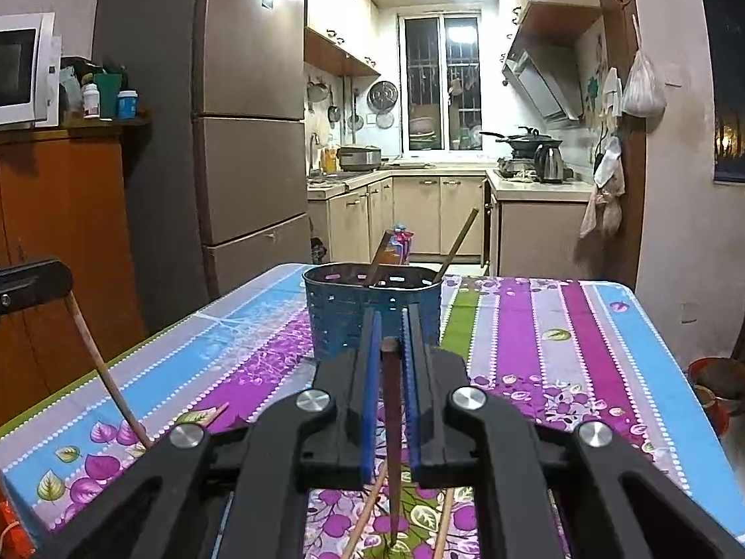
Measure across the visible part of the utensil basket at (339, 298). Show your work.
Actual size ≈ 14.5 cm
Opposite edges: (309, 314), (440, 296)
Apparent size = √((440 − 309)² + (314 − 296)²) = 132 px
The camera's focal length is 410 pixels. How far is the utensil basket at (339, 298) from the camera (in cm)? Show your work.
Depth = focal length × actual size ÷ apparent size = 410 × 14.5 ÷ 132 = 45.0 cm
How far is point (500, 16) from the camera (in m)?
2.96
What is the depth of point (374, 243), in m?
2.83
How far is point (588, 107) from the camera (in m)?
2.05
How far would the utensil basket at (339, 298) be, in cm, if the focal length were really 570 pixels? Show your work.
Depth = focal length × actual size ÷ apparent size = 570 × 14.5 ÷ 132 = 62.6 cm
